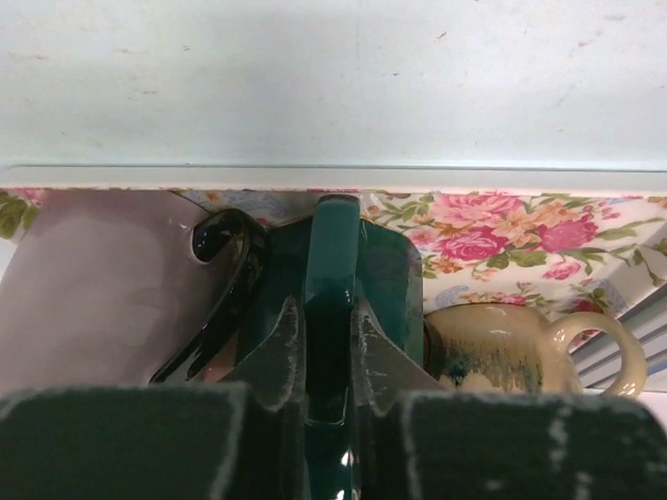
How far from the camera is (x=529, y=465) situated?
0.100 feet

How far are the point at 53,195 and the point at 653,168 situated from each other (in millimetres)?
225

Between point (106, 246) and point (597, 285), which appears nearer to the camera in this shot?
point (106, 246)

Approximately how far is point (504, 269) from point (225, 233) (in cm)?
13.8

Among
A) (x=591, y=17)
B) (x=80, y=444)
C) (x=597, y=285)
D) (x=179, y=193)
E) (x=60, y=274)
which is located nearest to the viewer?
(x=80, y=444)

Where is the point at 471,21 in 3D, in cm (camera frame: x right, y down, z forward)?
(3.5, -5.8, 10.9)

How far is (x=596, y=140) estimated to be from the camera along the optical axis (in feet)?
0.46

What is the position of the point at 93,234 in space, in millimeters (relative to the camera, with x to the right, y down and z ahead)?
(-89, -6, 159)

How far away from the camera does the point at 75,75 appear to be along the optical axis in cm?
13.1

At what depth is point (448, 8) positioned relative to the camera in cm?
10.6

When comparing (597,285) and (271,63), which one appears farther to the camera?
(597,285)

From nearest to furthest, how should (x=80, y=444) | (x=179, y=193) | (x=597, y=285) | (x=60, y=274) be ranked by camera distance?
(x=80, y=444), (x=60, y=274), (x=179, y=193), (x=597, y=285)

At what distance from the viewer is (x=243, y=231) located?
0.544 ft

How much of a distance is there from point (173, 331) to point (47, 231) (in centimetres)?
6.2

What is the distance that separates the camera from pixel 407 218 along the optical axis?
0.598 feet

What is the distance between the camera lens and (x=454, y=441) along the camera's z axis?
0.03 m

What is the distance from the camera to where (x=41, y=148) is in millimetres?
162

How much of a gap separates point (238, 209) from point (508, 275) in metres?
0.14

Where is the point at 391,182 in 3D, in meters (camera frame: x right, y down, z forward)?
(0.021, -0.024, 0.155)

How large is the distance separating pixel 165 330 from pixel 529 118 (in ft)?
0.47

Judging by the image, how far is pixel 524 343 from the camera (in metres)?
0.23

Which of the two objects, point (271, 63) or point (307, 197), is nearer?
point (271, 63)

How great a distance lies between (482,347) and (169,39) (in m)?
0.20
